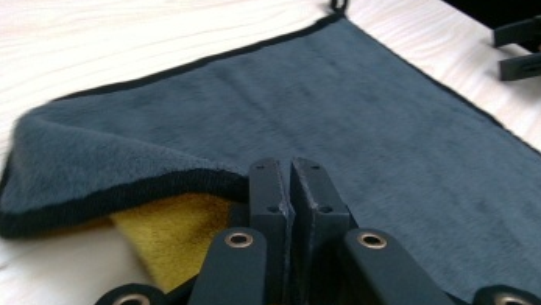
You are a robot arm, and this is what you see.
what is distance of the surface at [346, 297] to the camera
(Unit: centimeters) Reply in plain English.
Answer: The surface at [346, 297] appears at a camera distance of 7.4 centimeters.
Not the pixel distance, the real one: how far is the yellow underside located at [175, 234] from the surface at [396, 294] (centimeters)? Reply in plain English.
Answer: The segment joining the yellow underside located at [175, 234] and the surface at [396, 294] has a length of 10.5 centimeters.
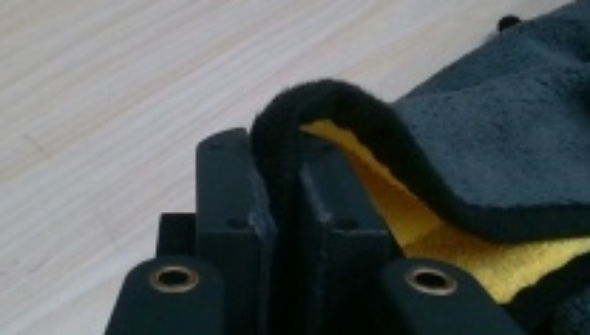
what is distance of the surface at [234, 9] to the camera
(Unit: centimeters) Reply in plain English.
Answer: The surface at [234, 9] appears at a camera distance of 30.9 centimeters.
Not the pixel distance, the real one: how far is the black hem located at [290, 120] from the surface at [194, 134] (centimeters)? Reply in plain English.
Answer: The segment joining the black hem located at [290, 120] and the surface at [194, 134] has a length of 15.4 centimeters.
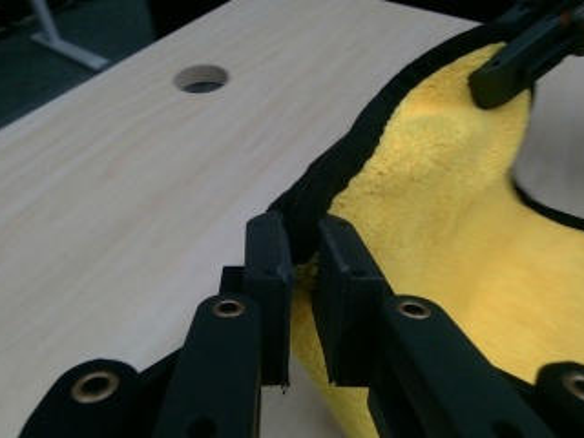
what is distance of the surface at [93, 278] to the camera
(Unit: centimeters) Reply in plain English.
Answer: The surface at [93, 278] appears at a camera distance of 21.4 centimeters.
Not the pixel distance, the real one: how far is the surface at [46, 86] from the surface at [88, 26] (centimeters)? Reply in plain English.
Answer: The segment joining the surface at [46, 86] and the surface at [88, 26] has a length of 56.1 centimeters.
